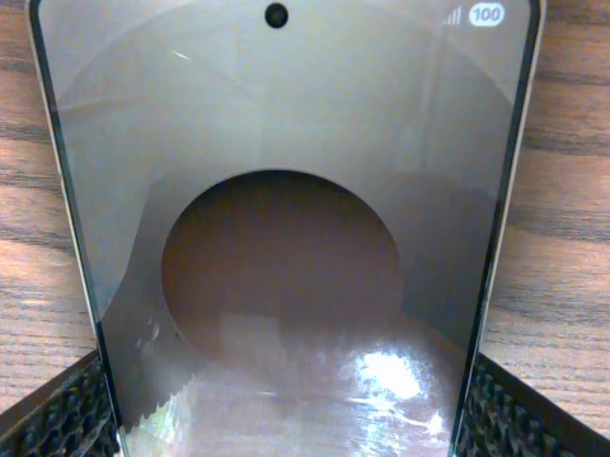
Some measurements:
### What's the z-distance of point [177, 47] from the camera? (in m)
0.063

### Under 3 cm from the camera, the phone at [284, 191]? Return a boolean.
false

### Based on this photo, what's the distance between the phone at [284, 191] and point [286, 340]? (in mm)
30

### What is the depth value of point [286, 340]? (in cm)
8.1

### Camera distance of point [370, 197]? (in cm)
7.2

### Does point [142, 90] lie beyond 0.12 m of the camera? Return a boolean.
false

